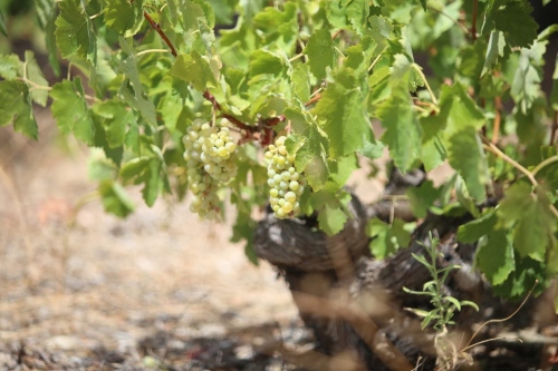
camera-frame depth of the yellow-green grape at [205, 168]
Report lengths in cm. 162
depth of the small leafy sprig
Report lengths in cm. 164
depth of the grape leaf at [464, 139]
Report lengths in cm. 137
